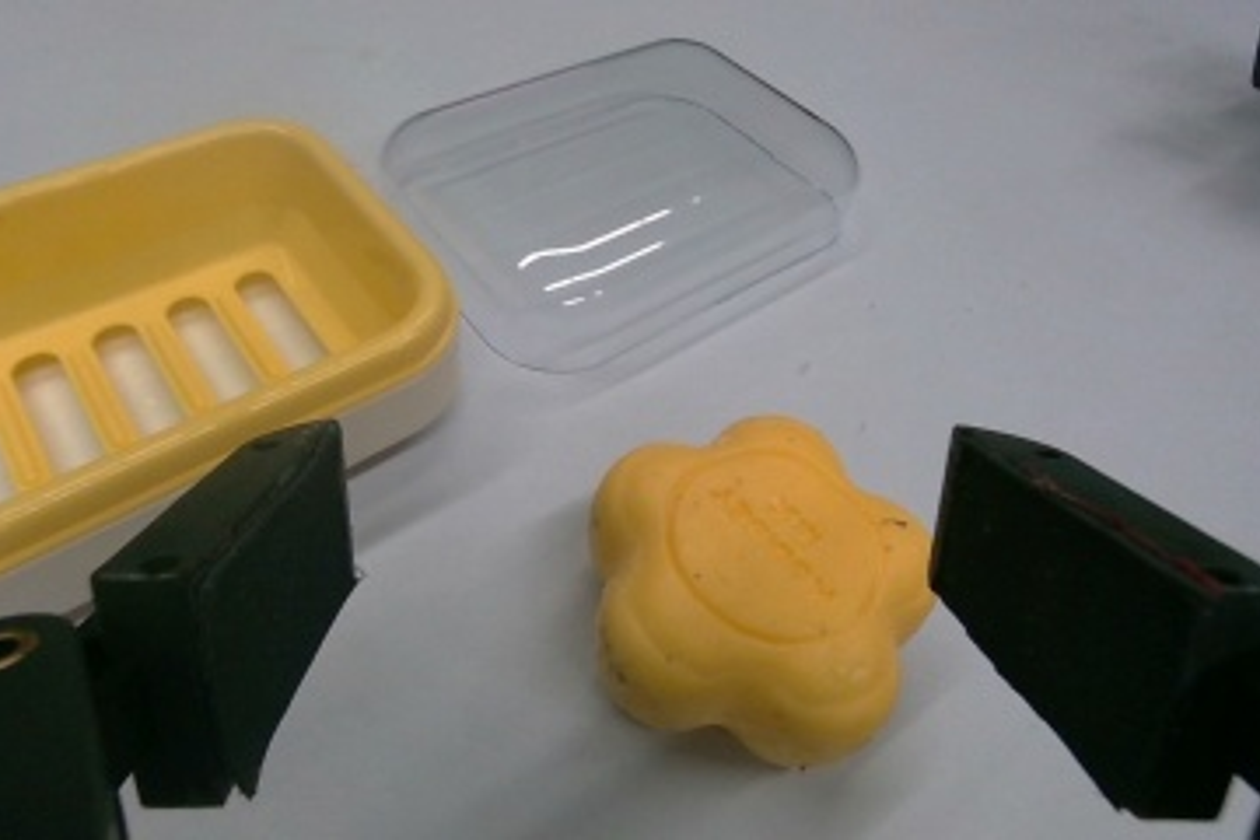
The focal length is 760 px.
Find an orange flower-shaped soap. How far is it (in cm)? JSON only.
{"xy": [761, 586], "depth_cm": 12.5}
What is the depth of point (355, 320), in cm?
18.5
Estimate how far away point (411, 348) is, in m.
0.152
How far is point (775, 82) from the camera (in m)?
0.293
